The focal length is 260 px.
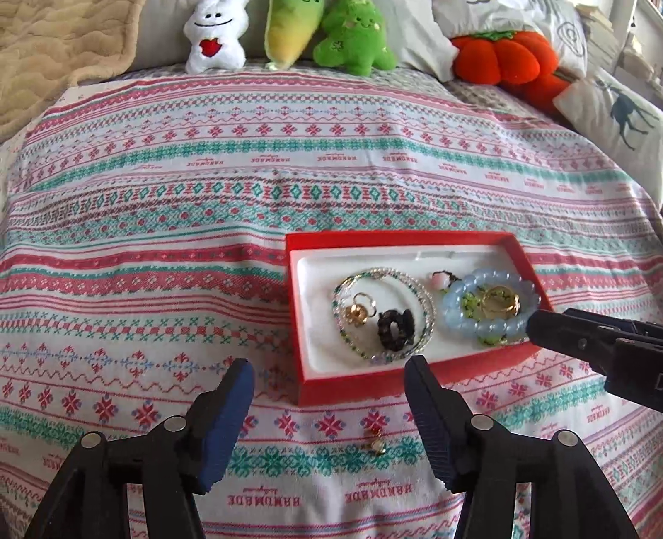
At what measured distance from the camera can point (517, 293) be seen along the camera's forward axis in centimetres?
16.8

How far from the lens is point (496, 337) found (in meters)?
0.152

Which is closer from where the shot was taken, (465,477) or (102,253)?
(465,477)

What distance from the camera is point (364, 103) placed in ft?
0.978

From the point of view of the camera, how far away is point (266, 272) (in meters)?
0.191

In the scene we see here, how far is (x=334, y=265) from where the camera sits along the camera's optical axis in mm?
168

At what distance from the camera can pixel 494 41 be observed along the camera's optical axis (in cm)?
45.1

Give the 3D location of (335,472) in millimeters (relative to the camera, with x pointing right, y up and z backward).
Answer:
(1, -102, -134)

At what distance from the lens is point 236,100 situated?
0.909 feet

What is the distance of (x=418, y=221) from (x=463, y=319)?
3.91 inches

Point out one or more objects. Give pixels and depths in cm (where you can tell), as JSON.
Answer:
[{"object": "deer pillow", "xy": [622, 111]}, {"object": "thin beaded necklace", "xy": [343, 285]}, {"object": "gold ring", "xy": [499, 304]}, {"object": "small gold earring", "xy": [377, 445], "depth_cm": 14.3}, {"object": "blue bead bracelet", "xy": [456, 314]}, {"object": "white bunny", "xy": [216, 37], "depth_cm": 32.8}]

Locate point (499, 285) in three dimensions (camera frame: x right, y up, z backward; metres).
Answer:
(0.109, -0.005, -0.174)

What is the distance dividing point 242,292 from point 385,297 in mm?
87

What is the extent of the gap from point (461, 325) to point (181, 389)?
155mm

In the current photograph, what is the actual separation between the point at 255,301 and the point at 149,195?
0.126m

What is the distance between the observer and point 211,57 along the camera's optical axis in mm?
345

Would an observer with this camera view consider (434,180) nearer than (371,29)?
Yes

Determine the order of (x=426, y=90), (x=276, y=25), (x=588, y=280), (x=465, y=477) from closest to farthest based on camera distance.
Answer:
(x=465, y=477), (x=588, y=280), (x=276, y=25), (x=426, y=90)
